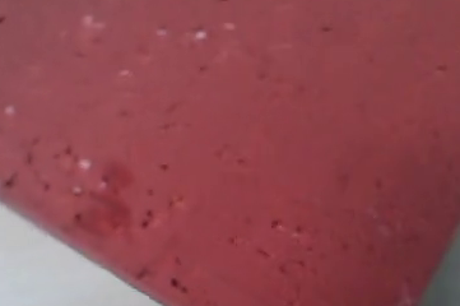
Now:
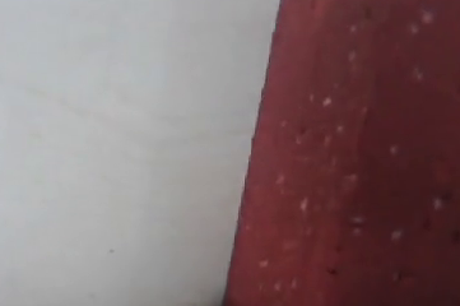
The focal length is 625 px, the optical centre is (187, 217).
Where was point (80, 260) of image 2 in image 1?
out of view
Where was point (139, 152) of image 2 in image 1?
out of view
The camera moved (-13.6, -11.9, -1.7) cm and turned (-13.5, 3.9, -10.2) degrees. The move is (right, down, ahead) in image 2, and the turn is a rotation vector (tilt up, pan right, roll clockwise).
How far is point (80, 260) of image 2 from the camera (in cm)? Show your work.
Match in image 1: out of view, so can't triangulate
Estimated depth ≈ 13.9 cm
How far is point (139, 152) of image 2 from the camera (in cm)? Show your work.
Match in image 1: out of view, so can't triangulate
Estimated depth ≈ 13.8 cm
